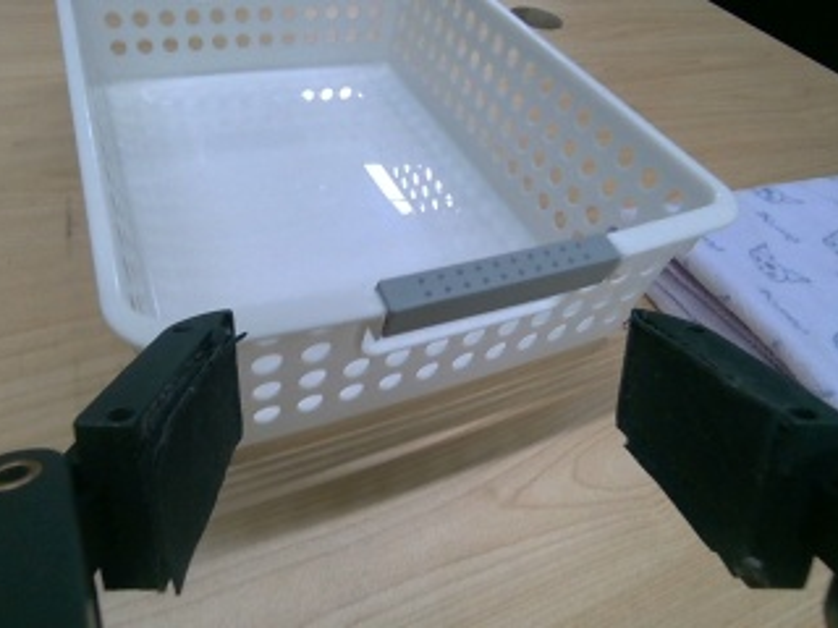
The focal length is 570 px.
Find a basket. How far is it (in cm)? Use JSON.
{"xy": [373, 179], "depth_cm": 31.4}
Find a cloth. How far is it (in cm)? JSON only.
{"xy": [802, 281], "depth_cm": 26.3}
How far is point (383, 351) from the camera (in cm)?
17.9
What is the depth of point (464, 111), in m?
0.332
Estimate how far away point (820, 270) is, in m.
0.271
